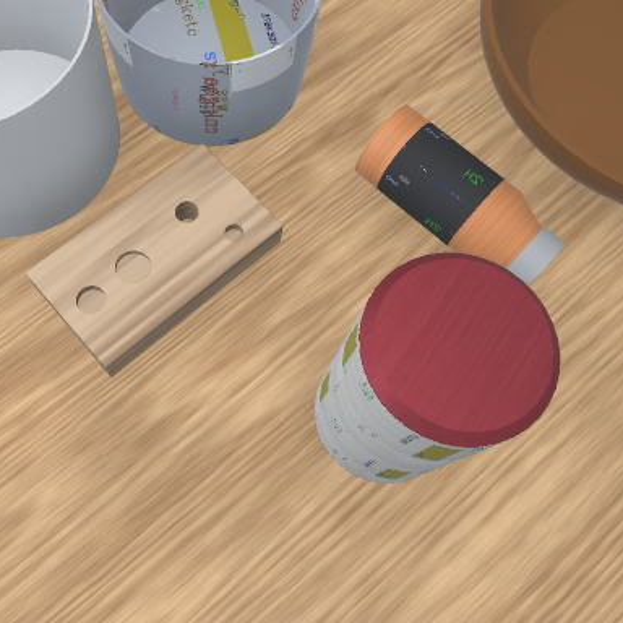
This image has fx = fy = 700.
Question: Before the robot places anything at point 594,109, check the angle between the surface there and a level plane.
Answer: ~0 deg

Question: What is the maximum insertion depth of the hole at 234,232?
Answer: ~6 mm

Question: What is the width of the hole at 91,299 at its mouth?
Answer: ~14 mm

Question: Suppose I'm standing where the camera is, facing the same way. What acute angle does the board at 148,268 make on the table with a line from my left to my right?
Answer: ~43 deg

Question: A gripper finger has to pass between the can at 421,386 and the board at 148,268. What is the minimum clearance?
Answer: ~67 mm

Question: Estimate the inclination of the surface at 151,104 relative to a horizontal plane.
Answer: ~87 deg

